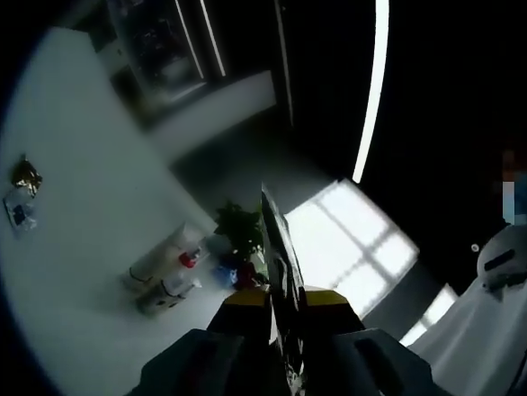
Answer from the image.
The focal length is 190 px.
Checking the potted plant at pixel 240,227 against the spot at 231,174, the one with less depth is the potted plant at pixel 240,227.
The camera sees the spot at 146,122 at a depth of 2.39m.
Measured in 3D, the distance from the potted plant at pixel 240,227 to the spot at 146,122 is 2.59m.
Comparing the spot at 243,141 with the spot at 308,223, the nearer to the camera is the spot at 308,223.
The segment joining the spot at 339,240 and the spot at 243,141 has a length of 2.38m.
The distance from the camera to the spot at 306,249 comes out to 2.28m.
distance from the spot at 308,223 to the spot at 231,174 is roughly 1.46m
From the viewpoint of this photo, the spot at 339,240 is 2.26m away.
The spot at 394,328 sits 1.48m from the camera.
